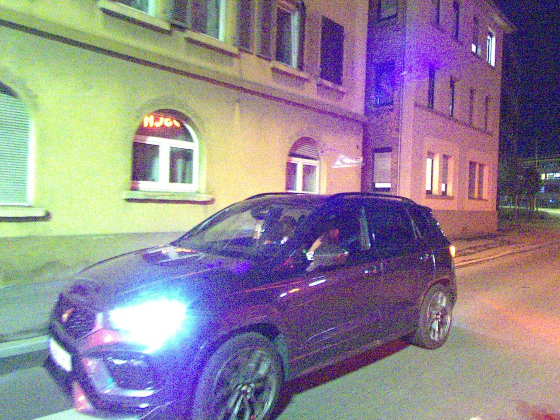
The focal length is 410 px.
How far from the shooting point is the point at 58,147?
6.47 metres

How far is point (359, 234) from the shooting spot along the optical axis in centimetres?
396

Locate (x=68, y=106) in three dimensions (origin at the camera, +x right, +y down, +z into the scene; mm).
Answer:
(-3429, -1618, 6543)

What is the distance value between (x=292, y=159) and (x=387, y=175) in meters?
6.05

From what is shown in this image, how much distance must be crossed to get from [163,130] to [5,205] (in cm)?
329

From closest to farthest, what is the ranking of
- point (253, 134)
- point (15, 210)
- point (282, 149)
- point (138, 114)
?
point (15, 210) → point (138, 114) → point (253, 134) → point (282, 149)

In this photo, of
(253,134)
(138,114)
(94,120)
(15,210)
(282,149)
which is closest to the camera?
(15,210)

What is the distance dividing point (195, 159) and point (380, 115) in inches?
359

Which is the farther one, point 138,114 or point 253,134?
point 253,134

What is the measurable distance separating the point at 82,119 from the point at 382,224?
5.36 metres

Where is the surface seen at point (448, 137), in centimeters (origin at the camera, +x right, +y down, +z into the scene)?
(674, -280, 1651)

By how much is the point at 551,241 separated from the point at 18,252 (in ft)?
57.8

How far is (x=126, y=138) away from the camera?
7.27m

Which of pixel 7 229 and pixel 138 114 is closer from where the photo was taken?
pixel 7 229

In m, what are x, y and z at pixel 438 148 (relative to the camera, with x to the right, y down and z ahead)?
(6.09, -2.29, 15.94)

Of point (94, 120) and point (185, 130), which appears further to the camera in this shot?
point (185, 130)

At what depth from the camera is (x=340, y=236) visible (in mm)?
4099

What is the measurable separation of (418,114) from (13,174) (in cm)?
1263

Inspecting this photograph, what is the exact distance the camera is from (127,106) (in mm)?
7252

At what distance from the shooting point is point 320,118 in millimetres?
11009

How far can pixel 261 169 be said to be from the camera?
959cm

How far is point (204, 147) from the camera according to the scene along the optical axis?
28.0 feet

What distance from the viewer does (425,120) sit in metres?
15.1
